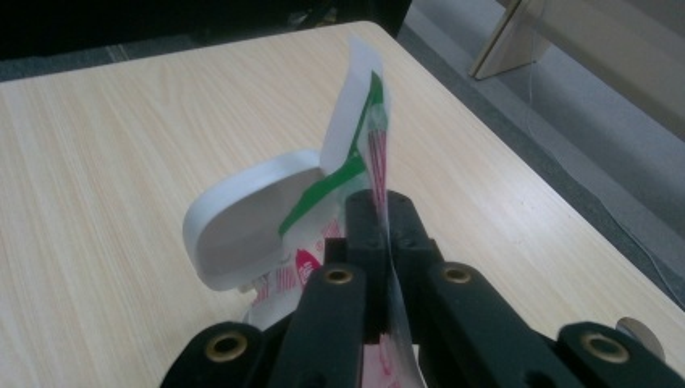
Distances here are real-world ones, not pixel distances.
The vector from the spot at pixel column 569, row 317 to the spot at pixel column 113, row 212 has a length of four hundred thirty millimetres.
The estimated depth of the spot at pixel column 235, row 332 from the camera is fifty-eight millimetres.
A string stretched from the spot at pixel column 622, row 314 to the open flip lid at column 243, row 222 would measure four hundred three millimetres.
The vector from the spot at pixel column 587, row 99 to the spot at pixel column 235, row 332 has a length of two thousand two hundred sixty-eight millimetres.
In camera coordinates, the spot at pixel column 113, row 212 has a depth of two hundred ninety-eight millimetres.
